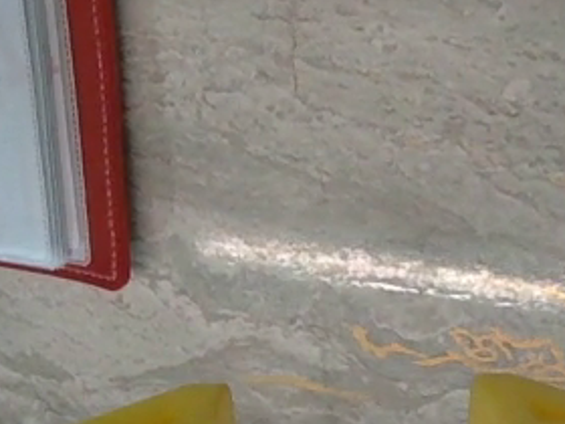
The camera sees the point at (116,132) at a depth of 8.5 in.
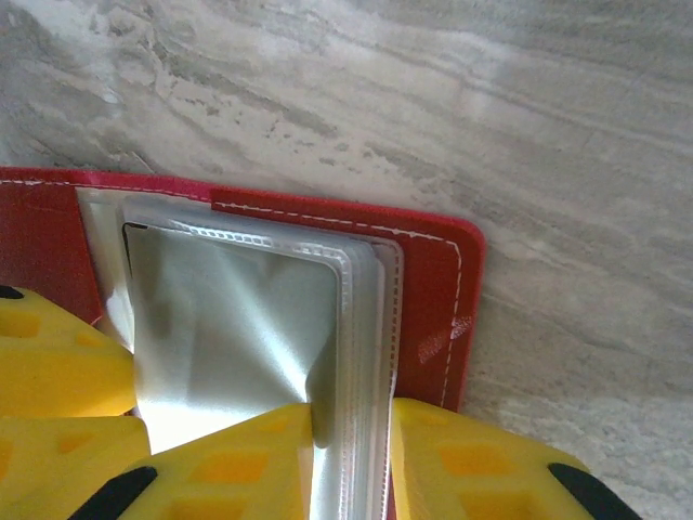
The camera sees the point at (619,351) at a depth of 2.9 in.
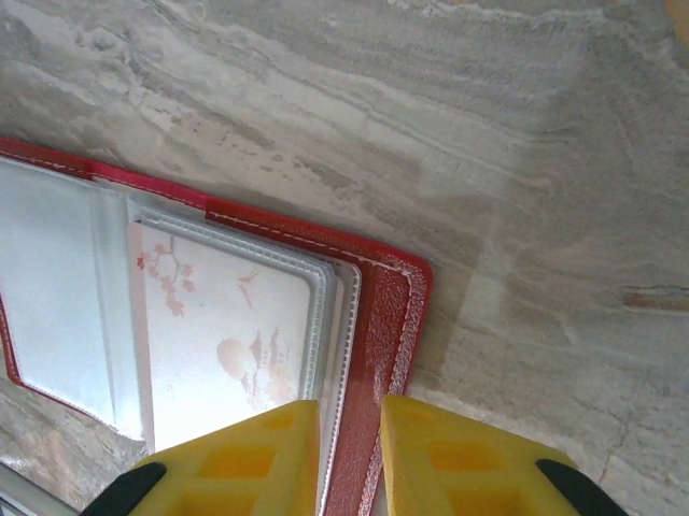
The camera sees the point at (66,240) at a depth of 5.2 in.
